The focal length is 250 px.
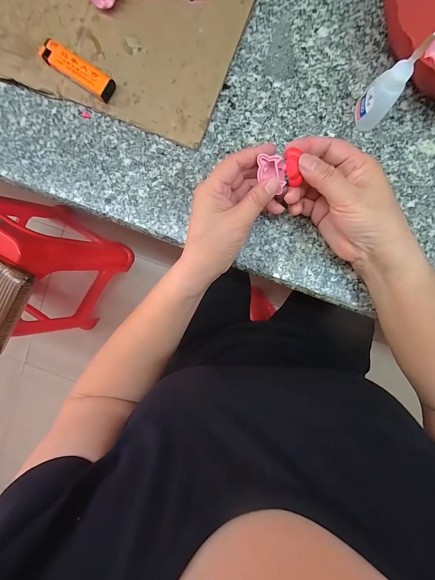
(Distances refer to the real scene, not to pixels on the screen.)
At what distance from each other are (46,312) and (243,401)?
4.008ft

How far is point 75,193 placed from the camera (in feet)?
0.946

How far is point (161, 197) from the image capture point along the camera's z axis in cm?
28.5

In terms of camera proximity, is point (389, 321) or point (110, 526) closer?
point (110, 526)

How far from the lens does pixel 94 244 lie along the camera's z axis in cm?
87.7

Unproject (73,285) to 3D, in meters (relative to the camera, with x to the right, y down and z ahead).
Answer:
(-0.674, -0.023, 1.167)

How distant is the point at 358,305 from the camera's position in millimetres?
281

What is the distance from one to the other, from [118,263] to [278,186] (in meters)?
0.888

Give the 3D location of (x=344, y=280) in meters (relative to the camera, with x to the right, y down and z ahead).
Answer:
(0.142, -0.011, 0.280)

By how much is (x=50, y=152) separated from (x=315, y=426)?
38.1cm

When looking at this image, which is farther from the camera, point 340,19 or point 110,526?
point 340,19

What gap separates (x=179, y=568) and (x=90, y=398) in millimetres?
194

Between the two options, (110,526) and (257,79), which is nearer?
(110,526)

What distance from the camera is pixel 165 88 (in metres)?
0.271

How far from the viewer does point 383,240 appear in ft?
0.680

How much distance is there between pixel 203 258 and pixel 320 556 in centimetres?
20.2

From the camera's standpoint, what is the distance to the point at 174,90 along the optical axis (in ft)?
0.891

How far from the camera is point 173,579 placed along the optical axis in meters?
0.114

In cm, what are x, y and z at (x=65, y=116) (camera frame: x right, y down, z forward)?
(-17.1, -19.6, 28.3)

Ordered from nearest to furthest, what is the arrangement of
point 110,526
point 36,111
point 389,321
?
point 110,526 < point 389,321 < point 36,111

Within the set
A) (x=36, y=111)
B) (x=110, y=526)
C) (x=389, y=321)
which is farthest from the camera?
(x=36, y=111)

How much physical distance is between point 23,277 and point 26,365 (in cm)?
85.1

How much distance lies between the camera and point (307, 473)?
154 mm
